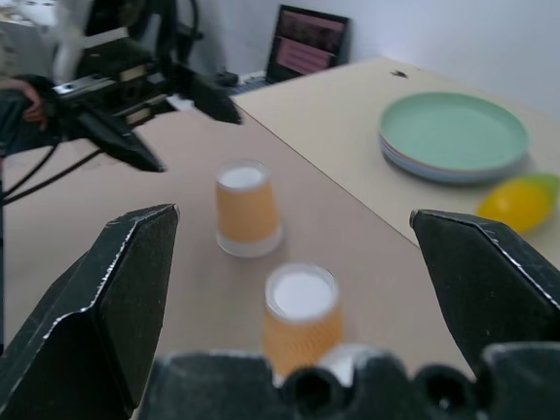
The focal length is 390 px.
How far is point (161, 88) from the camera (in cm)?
28.6
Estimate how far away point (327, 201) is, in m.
0.498
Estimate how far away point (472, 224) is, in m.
0.076
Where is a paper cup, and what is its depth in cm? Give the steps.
Pixel: (303, 324)
Endpoints: (264, 320), (342, 320)
Apparent size = 342 - 264 = 78 px
Physical size ≈ 5.5 cm
Distance from the camera = focal length * physical size / apparent size = 390 * 5.5 / 78 = 27.5 cm
